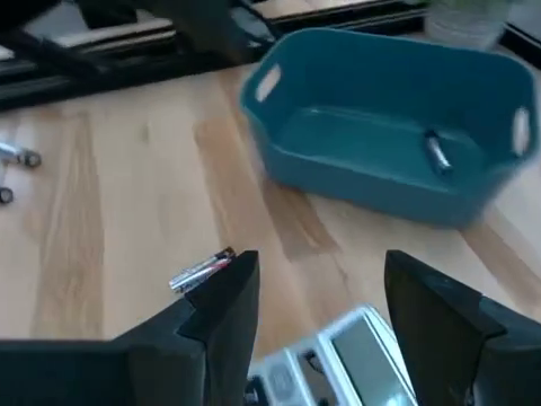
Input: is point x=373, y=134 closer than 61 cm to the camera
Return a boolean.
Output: true
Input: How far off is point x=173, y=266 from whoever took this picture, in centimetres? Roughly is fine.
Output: roughly 27 cm
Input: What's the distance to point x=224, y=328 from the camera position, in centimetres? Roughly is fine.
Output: roughly 7 cm
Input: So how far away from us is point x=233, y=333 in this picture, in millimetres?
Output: roughly 76 mm
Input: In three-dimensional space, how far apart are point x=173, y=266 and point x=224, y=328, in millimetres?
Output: roughly 209 mm
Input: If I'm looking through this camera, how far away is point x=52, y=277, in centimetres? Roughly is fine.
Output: roughly 27 cm
